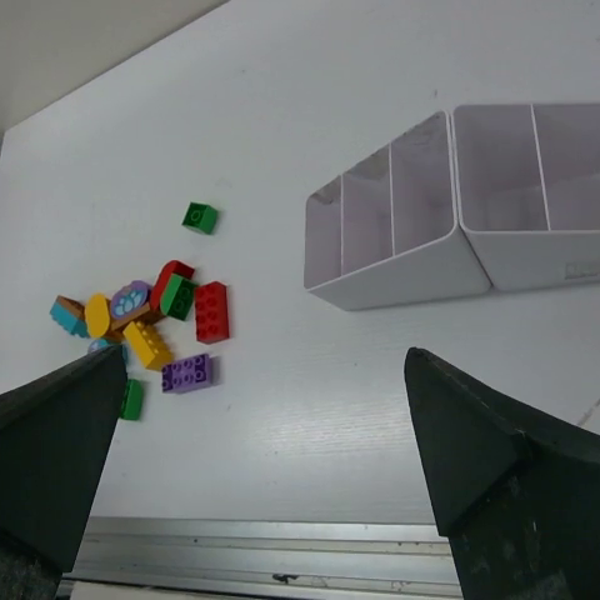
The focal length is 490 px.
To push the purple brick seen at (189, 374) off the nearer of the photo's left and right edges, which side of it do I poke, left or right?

right

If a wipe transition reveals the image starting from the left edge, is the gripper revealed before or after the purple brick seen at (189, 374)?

after

